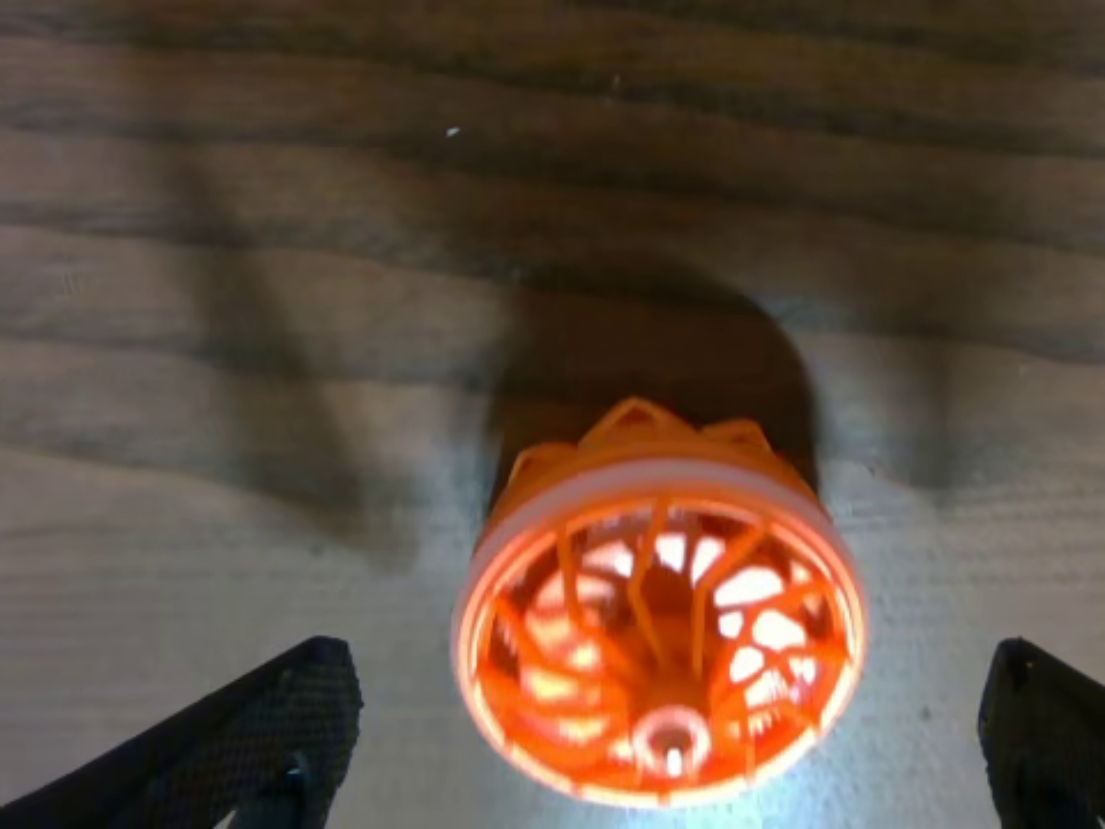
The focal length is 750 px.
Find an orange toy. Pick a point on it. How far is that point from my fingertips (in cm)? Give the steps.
Where the fingertips would meet: pixel (648, 680), depth ≈ 9.5 cm
Orange toy: pixel (659, 622), depth ≈ 8.5 cm
Ahead = object depth - fingertip depth = 8.5 - 9.5 = -1.0 cm
Right of the fingertips ≈ 0.1 cm
Down from the fingertips ≈ -1.0 cm
Total distance = sqrt(ahead^2 + right^2 + down^2) = sqrt((-1.0)^2 + 0.1^2 + (-1.0)^2) = 1.4 cm
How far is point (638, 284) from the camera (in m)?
0.09
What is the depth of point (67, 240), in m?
0.09
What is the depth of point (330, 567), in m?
0.11
